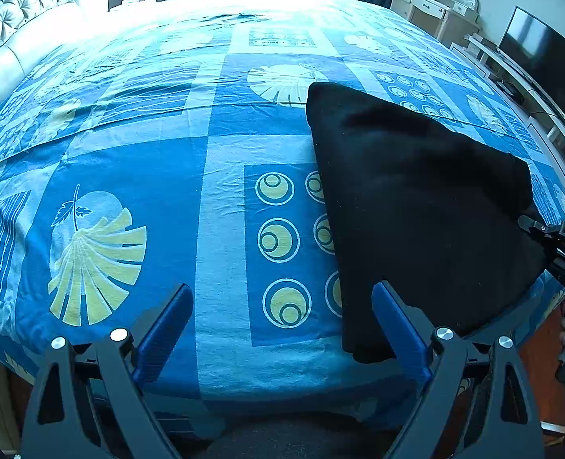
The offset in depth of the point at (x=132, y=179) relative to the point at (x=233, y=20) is -26.4 cm.
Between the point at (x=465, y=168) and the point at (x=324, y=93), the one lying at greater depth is the point at (x=324, y=93).
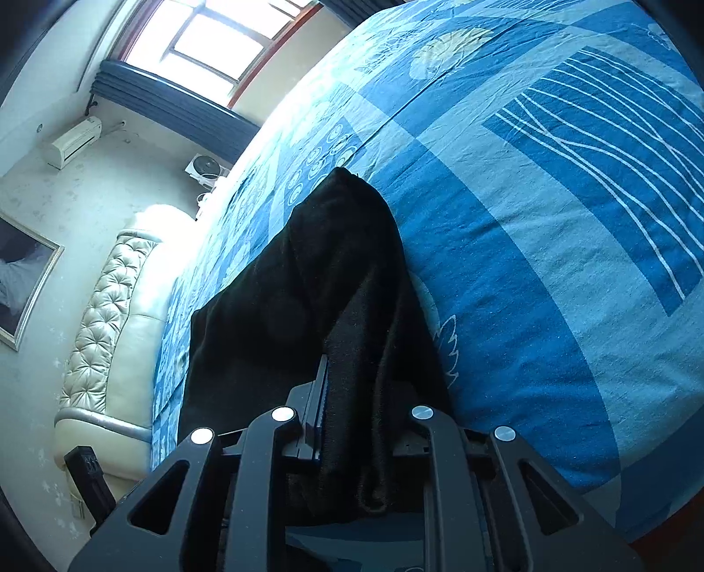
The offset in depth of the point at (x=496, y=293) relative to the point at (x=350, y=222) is -4.0 cm.
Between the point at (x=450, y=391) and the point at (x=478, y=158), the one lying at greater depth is the point at (x=478, y=158).
